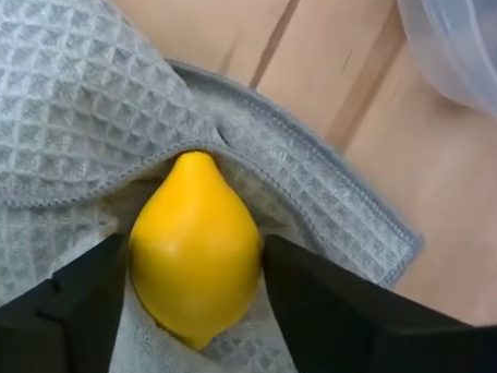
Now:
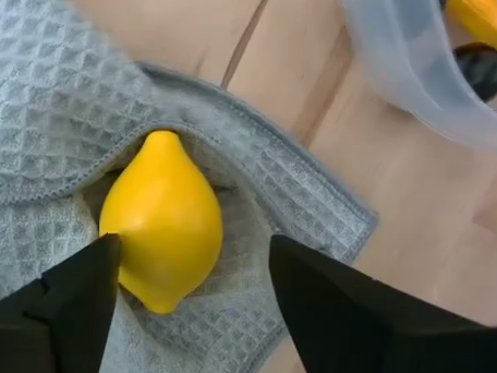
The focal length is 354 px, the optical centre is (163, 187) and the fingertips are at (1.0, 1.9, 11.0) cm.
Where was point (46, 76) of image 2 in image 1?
[72, 70]
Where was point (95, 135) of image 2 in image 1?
[121, 138]
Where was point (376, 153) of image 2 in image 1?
[424, 152]
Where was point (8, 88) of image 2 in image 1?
[29, 81]
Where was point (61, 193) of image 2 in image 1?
[82, 200]
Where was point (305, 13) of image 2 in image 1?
out of view
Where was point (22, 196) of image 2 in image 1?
[38, 201]
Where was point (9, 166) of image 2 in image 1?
[26, 166]
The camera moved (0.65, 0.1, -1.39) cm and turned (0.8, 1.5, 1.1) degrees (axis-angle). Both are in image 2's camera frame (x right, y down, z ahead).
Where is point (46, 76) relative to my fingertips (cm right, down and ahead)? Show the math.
Same point in image 1: (72, 70)
Lens distortion: too large to triangulate
Depth by eye ≈ 11.7 cm
Right of the camera = (x - centre x) · depth / focal length = (46 - 163) · 11.7 / 354 = -3.9 cm
Down from the camera = (y - centre y) · depth / focal length = (76 - 187) · 11.7 / 354 = -3.7 cm
Offset = (right, down, depth) - fingertips = (-3.9, -3.7, 11.7) - (1.0, 1.9, 11.0) = (-4.9, -5.6, 0.7) cm
Between the fingers? no
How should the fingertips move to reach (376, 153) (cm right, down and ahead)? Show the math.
Same point in image 1: (424, 152)
Lens distortion: small
Corrected for the turn = (424, 152) rotated by (-0.8, -1.5, -1.1) degrees = (409, 153)
Parallax in x = 409 - 376 = 33 px
Pixels from centre = 409 - 163 = 246 px
Depth = (focal length · move right - pixels from centre · move ahead) / parallax = (354 · 0.65 - 246 · (-1.39)) / 33 = (230.1 - (-341.94)) / 33 = 572.04 / 33 = 17.3 cm
Right of the camera = (x - centre x) · depth / focal length = (376 - 163) · 17.3 / 354 = 10.4 cm
Down from the camera = (y - centre y) · depth / focal length = (153 - 187) · 17.3 / 354 = -1.7 cm
Offset = (right, down, depth) - fingertips = (10.4, -1.7, 17.3) - (1.0, 1.9, 11.0) = (9.4, -3.6, 6.3) cm
Between the fingers? no
